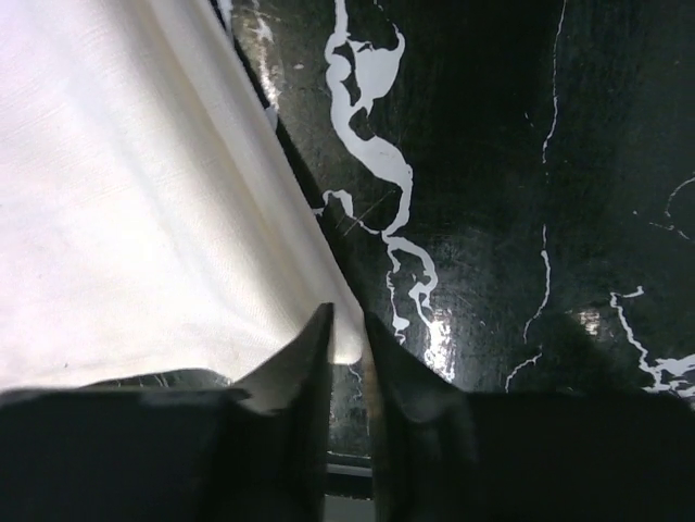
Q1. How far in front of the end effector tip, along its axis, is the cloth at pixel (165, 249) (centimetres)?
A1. roughly 3.3cm

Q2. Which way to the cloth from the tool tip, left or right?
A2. left

